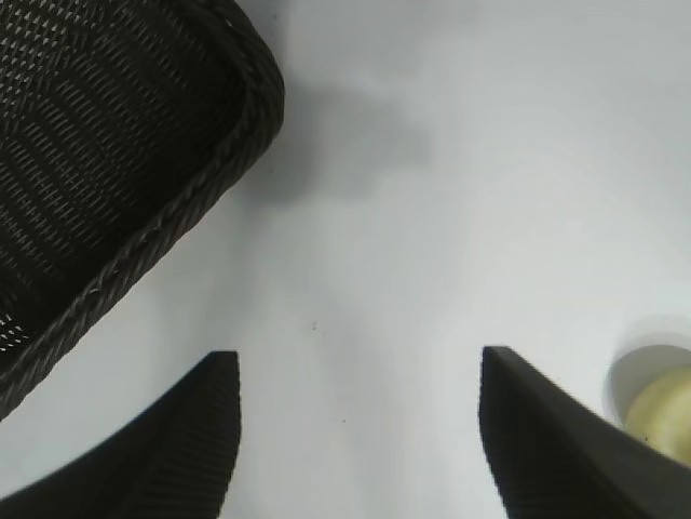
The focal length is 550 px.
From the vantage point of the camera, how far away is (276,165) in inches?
12.73

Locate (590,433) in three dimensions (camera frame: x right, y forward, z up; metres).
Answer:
(0.036, 0.084, -0.028)

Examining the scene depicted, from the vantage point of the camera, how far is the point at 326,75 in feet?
1.038

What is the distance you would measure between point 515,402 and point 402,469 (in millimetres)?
241

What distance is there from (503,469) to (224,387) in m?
0.056

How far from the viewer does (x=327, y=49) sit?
31.6cm

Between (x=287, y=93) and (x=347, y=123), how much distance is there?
0.130ft

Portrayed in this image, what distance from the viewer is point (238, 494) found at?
1.104 ft

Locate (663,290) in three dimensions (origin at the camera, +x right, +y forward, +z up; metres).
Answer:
(0.161, 0.287, -0.022)

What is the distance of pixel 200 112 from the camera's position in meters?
0.310

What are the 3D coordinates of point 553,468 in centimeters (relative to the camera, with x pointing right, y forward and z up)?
(3.1, 8.5, -3.4)

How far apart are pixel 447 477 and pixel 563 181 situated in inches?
6.91

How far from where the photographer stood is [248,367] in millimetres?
332

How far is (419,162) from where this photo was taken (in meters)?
0.308

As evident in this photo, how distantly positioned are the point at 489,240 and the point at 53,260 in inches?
10.36

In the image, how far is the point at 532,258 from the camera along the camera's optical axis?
29.9 centimetres

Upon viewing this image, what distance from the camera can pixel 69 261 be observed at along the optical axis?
1.142 feet

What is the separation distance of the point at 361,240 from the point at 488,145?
0.087m
